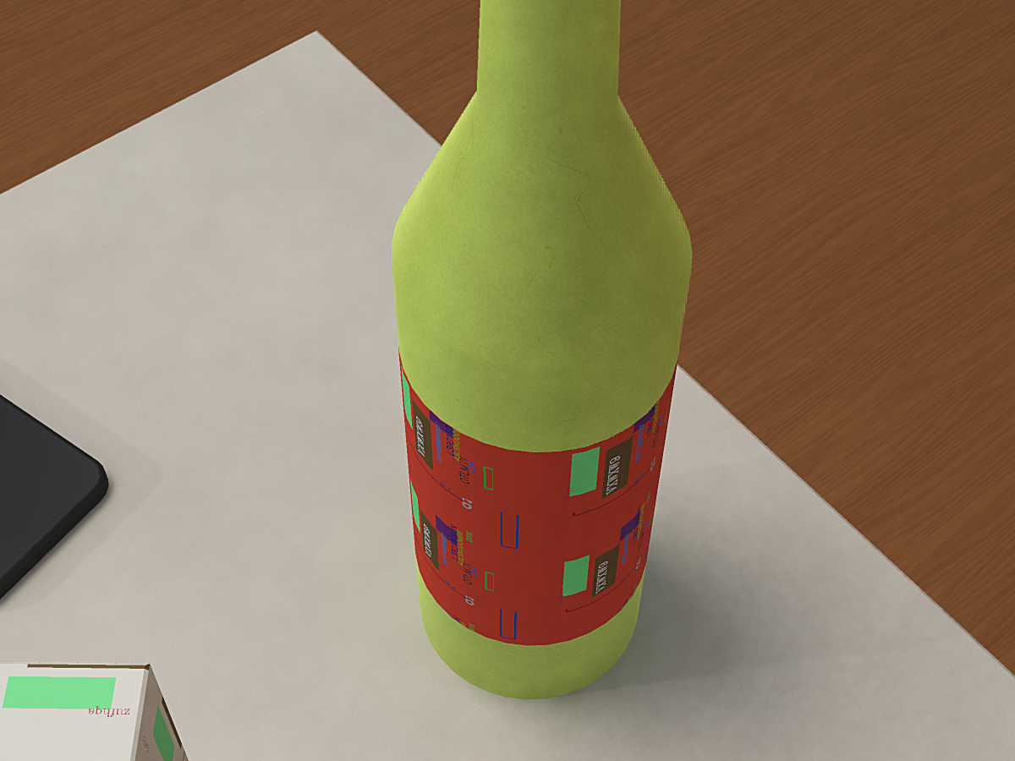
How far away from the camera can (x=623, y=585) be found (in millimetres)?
492

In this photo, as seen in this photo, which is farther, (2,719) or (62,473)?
(62,473)

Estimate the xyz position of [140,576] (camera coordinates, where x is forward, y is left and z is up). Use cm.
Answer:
(55.7, 12.8, -6.9)

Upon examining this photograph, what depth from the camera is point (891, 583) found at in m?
0.557

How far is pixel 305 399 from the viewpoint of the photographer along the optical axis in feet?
1.974

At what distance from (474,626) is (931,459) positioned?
3.697ft

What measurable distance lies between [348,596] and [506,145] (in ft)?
0.797

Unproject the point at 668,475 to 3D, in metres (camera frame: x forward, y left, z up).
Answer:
(0.583, -0.059, -0.035)

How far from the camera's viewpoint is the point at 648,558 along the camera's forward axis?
1.844 feet

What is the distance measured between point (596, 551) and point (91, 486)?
206 mm

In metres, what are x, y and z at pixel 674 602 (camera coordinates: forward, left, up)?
(0.552, -0.058, -0.077)

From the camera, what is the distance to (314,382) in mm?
606

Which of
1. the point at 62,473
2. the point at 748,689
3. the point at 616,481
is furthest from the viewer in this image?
the point at 62,473

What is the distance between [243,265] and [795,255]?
1135 millimetres

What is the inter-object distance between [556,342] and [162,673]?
231 mm

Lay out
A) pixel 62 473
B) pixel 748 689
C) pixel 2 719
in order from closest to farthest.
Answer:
pixel 2 719
pixel 748 689
pixel 62 473

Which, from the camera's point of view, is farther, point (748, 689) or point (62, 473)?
point (62, 473)

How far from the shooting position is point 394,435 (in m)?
0.592

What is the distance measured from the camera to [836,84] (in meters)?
1.847

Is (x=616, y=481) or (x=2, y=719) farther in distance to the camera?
(x=616, y=481)

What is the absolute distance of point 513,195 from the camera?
14.09 inches

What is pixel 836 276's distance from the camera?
1.677 meters

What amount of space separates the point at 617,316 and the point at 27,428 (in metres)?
0.290
